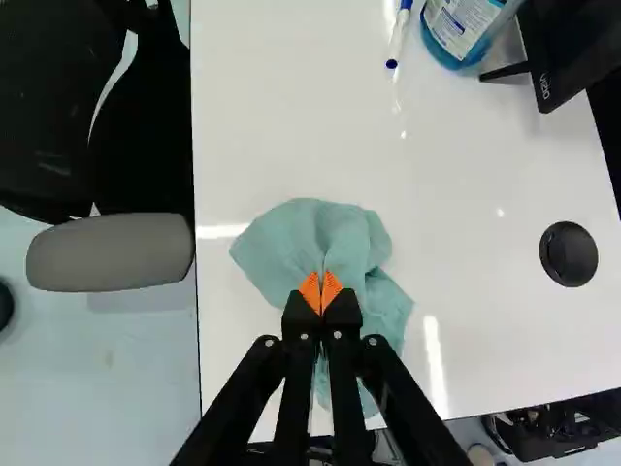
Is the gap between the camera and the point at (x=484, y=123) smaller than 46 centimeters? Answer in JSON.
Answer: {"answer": true}
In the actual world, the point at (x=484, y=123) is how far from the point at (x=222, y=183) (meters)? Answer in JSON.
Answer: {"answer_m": 0.382}
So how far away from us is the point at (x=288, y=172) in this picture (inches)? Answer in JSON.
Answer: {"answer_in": 12.6}
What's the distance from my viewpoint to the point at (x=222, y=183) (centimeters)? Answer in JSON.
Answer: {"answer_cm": 31.7}
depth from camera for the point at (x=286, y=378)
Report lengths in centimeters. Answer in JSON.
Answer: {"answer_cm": 10.6}
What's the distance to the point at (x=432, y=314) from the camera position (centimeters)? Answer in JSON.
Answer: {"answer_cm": 29.9}
